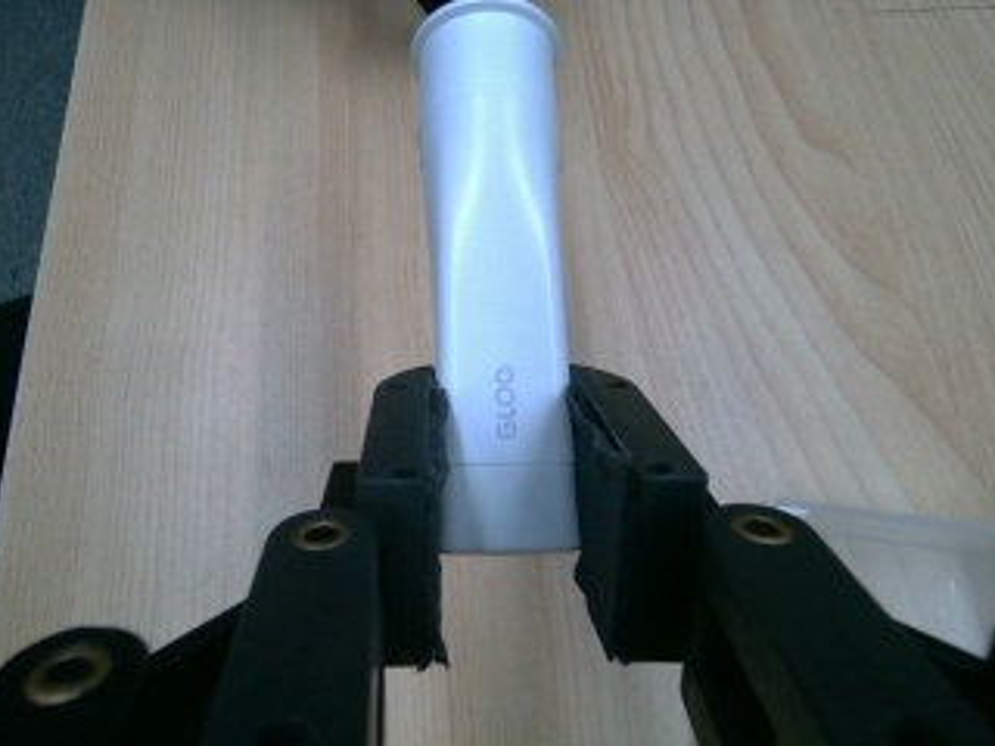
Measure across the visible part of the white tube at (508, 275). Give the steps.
Physical size ≈ 1.9 cm
Edges: (437, 279), (562, 273)
Size in pixels = √((562 − 437)² + (279 − 273)²) = 125 px
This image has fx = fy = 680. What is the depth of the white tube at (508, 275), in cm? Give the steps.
Distance = focal length × physical size ÷ size in pixels = 680 × 1.9 ÷ 125 = 10.3 cm
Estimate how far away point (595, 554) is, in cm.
8.4
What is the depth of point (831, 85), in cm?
23.8
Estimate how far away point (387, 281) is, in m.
0.199
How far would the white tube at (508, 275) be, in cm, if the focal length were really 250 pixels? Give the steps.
Distance = focal length × physical size ÷ size in pixels = 250 × 1.9 ÷ 125 = 3.8 cm
